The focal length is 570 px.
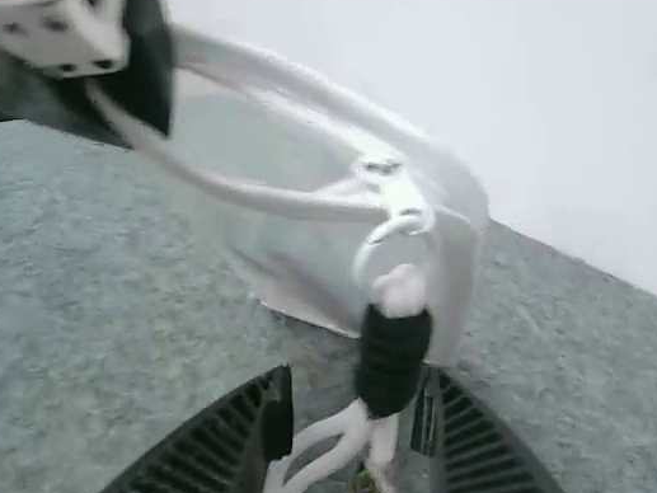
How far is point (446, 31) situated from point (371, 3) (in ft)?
0.267

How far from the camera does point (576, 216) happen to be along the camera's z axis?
0.463 meters

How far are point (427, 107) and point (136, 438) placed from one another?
15.14 inches

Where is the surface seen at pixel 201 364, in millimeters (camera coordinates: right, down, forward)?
(-67, 62, 301)

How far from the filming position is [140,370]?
0.294 meters

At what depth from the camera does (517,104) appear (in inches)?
18.31

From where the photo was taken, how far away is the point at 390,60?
53.0cm

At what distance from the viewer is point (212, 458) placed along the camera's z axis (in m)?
0.096

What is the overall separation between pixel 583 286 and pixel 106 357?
330 millimetres

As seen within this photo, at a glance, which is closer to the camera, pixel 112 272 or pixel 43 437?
pixel 43 437

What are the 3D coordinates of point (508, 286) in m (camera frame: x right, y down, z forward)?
(0.130, 0.029, 0.410)

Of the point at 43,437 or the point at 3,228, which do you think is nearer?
the point at 43,437

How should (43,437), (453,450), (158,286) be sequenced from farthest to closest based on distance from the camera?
(158,286) → (43,437) → (453,450)

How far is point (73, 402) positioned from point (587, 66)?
0.397 m

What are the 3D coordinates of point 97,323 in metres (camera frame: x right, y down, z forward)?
(-0.128, 0.043, 0.319)

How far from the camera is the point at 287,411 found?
0.393 feet

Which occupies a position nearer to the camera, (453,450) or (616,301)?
(453,450)

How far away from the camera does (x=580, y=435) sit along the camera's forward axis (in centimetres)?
30.4

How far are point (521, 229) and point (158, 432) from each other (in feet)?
1.161

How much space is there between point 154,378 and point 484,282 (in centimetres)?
23.7

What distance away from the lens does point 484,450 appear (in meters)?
0.097

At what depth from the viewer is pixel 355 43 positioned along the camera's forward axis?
0.551 m

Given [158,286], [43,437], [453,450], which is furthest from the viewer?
[158,286]
